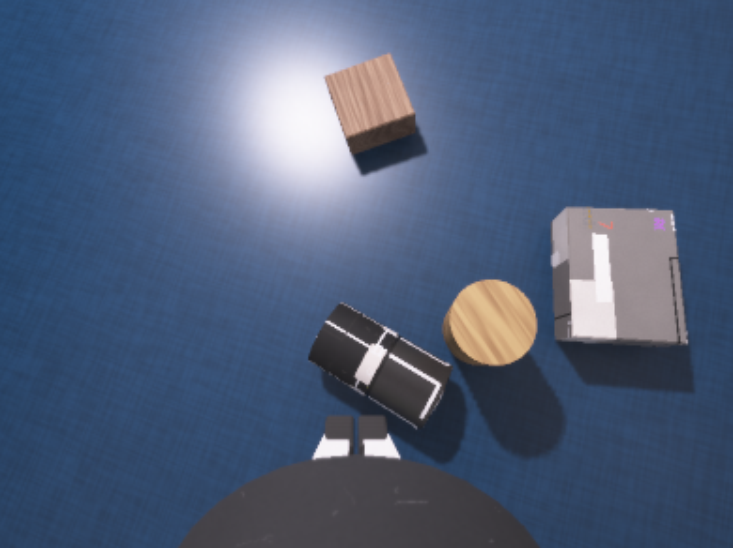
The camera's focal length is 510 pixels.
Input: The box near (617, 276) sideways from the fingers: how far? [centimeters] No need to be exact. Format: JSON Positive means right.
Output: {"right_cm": 12}
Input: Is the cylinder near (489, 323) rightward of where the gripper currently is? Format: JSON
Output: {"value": true}
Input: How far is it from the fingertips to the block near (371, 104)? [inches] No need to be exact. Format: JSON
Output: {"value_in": 7}
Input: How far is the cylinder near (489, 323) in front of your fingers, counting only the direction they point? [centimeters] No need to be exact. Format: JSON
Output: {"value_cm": 7}
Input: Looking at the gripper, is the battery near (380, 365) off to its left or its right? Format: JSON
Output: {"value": "right"}
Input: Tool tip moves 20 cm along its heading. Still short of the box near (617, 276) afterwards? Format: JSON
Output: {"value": false}
